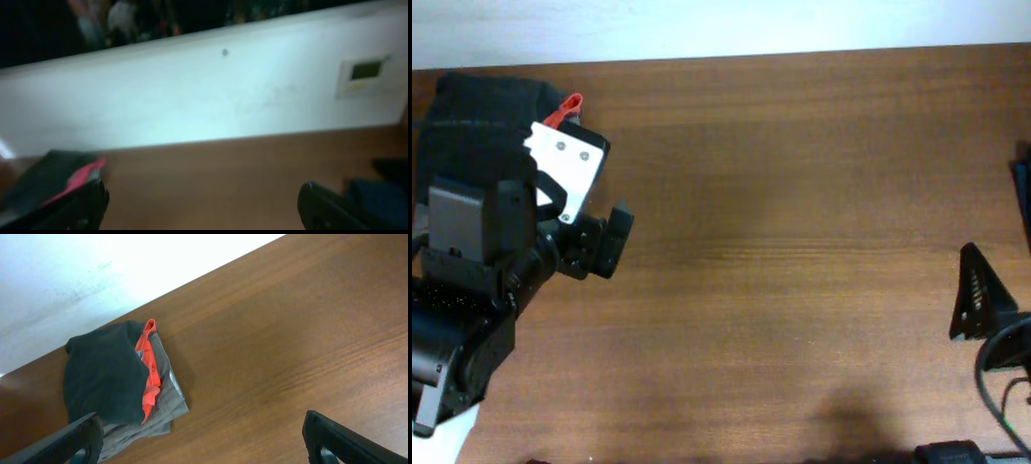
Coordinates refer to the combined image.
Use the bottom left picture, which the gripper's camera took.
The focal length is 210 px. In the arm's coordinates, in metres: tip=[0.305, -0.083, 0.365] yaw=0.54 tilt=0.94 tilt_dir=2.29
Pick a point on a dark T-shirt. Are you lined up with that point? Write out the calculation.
Dark T-shirt: pixel (105, 381)
Spot straight below the gripper: (247, 445)
Gap right in the picture ≈ -0.269 m
Gap up in the picture ≈ 0.116 m
Picture right, in the arm's axes = (cos(yaw), sin(yaw)) = (cos(0.54), sin(0.54)) = (0.858, 0.514)
Picture up, in the arm's axes = (-sin(yaw), cos(yaw)) = (-0.514, 0.858)
Move = gap right · picture right + gap up · picture up = -0.269 · (0.858, 0.514) + 0.116 · (-0.514, 0.858) = (-0.290, -0.039) m
New position = tip + move = (0.305, -0.083) + (-0.290, -0.039) = (0.015, -0.122) m
Distance to move = √((-0.290)² + (-0.039)²) = 0.293 m
Lined up (within 0.02 m)? 0.293 ≥ 0.02, so no
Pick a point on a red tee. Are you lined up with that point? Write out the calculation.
Red tee: pixel (151, 378)
Spot straight below the gripper: (247, 445)
Gap right in the picture ≈ -0.198 m
Gap up in the picture ≈ 0.136 m
Picture right, in the arm's axes = (cos(yaw), sin(yaw)) = (cos(0.54), sin(0.54)) = (0.858, 0.514)
Picture up, in the arm's axes = (-sin(yaw), cos(yaw)) = (-0.514, 0.858)
Move = gap right · picture right + gap up · picture up = -0.198 · (0.858, 0.514) + 0.136 · (-0.514, 0.858) = (-0.240, 0.015) m
New position = tip + move = (0.305, -0.083) + (-0.240, 0.015) = (0.065, -0.068) m
Distance to move = √((-0.240)² + 0.015²) = 0.240 m
Lined up (within 0.02 m)? 0.240 ≥ 0.02, so no
